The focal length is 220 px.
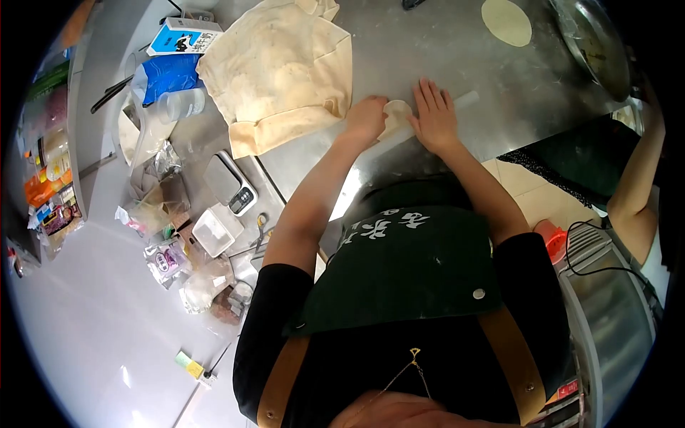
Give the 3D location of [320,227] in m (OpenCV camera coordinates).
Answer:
(-0.032, 0.017, 0.347)

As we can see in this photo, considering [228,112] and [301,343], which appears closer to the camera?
[301,343]

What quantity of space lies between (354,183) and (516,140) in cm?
42.6

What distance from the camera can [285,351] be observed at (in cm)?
19.2

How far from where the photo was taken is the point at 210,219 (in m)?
0.761

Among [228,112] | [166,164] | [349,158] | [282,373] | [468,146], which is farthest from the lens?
[166,164]

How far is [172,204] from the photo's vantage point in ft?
2.101

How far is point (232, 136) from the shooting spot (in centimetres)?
52.9

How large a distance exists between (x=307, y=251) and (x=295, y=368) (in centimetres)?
18.2

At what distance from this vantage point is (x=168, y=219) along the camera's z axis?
25.78 inches

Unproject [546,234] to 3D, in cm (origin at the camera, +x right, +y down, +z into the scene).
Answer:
(144.0, 13.0, 101.8)

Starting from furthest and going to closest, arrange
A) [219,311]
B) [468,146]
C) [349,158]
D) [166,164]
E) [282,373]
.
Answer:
[219,311] > [166,164] > [468,146] > [349,158] > [282,373]

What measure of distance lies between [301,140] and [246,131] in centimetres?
15.6

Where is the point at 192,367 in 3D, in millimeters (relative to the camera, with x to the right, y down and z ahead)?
(-711, 726, 677)

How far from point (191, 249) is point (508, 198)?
1039 mm

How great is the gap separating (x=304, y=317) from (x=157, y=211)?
2.418ft

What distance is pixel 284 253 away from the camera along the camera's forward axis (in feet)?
1.038

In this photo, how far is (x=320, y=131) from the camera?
0.520m

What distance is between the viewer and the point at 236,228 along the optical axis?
688 millimetres

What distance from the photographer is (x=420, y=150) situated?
0.481m

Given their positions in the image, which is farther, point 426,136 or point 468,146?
point 468,146

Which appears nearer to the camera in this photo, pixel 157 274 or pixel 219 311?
pixel 157 274

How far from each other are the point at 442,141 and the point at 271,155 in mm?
431
